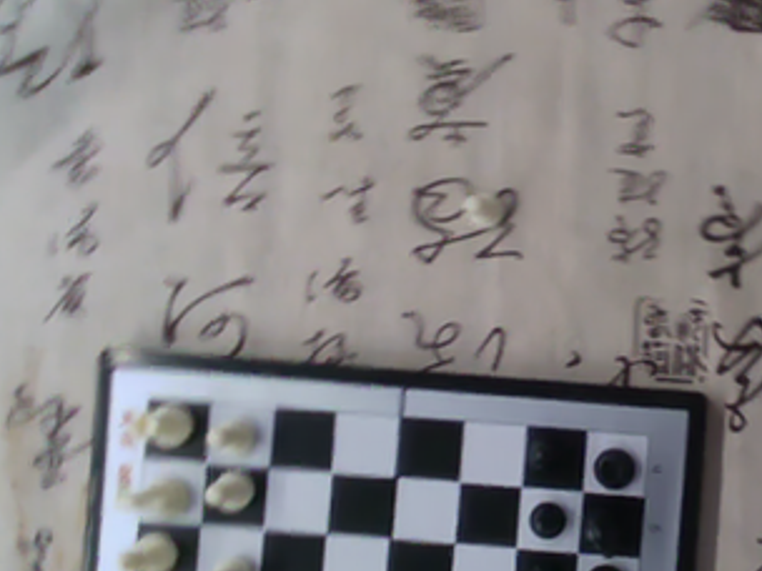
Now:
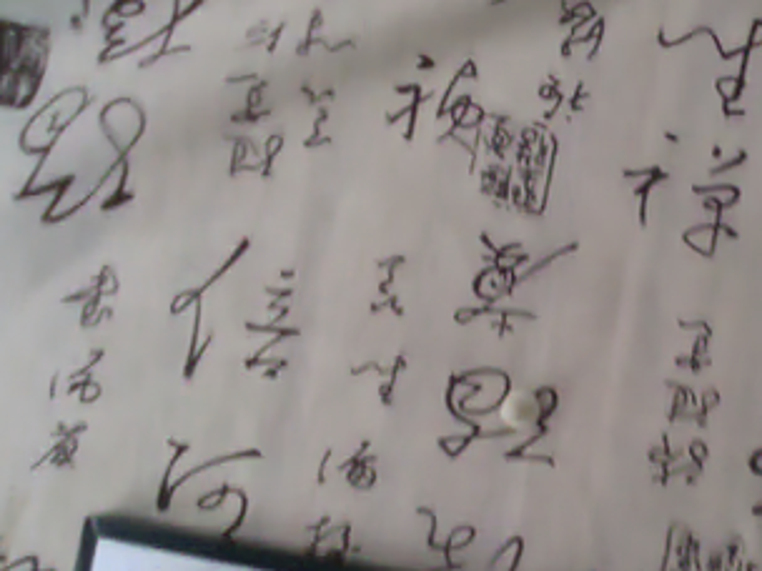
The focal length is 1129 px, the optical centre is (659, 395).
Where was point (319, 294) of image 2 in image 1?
[283, 130]
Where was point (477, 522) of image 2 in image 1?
[460, 319]
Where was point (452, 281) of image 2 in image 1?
[403, 103]
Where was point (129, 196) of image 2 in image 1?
[97, 63]
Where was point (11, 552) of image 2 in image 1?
[36, 398]
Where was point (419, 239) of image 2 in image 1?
[367, 68]
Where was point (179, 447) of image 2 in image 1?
[176, 285]
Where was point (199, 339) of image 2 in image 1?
[179, 185]
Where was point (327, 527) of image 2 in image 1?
[322, 340]
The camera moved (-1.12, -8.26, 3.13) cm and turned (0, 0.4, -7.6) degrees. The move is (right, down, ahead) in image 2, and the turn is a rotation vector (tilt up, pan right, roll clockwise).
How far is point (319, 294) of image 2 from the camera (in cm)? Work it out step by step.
Same point in image 1: (283, 130)
Lens distortion: small
With the camera's turn undone = (283, 130) rotated by (0, -0.4, 7.6) degrees = (313, 81)
Disparity in y = 81 - 294 = -213 px
Pixels from centre = 81 - 395 = -314 px
Depth = (focal length × move down - pixels from centre × move ahead) / disparity = (1129 × (-8.26) - (-314) × 3.13) / (-213) = (-9325.54 - (-982.82)) / (-213) = -8342.72 / (-213) = 39.2 cm
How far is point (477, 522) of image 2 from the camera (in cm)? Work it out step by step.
Same point in image 1: (460, 319)
Lens distortion: small
With the camera's turn undone = (460, 319) rotated by (0, -0.4, 7.6) degrees = (464, 293)
Disparity in y = 293 - 522 = -229 px
Pixels from centre = 293 - 395 = -102 px
Depth = (focal length × move down - pixels from centre × move ahead) / disparity = (1129 × (-8.26) - (-102) × 3.13) / (-229) = (-9325.54 - (-319.26)) / (-229) = -9006.28 / (-229) = 39.3 cm
